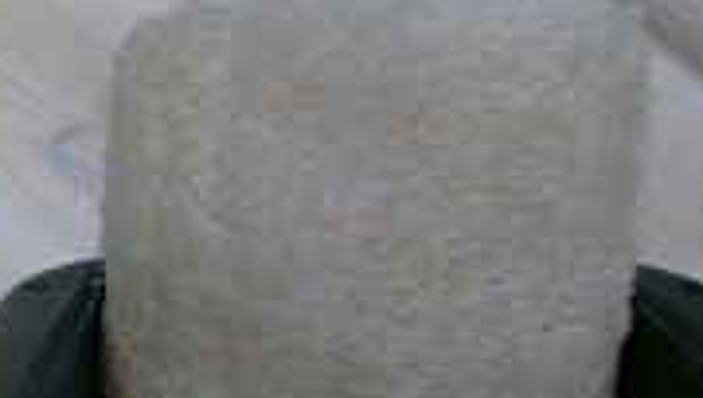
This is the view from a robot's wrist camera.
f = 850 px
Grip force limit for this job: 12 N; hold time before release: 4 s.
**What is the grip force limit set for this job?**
12 N

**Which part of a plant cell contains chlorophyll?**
The chloroplast

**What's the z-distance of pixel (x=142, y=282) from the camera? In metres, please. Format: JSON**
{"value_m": 0.078}

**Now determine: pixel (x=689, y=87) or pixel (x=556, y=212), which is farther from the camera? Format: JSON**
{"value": "pixel (x=689, y=87)"}

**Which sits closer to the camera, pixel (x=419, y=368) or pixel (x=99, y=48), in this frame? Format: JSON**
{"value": "pixel (x=419, y=368)"}

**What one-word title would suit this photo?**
Loofah

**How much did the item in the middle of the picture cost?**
The photo doesn't show its price, so I can't tell.

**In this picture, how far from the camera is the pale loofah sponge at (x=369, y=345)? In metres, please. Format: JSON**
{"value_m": 0.073}

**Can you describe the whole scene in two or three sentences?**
A pale beige, fibrous block with a rough, loofah-like texture fills most of the view. Dark gripper fingers show at the lower left and lower right edges, on either side of it. Behind it is a light surface with a faint wood-like grain, and a small pale loop shows at the left.

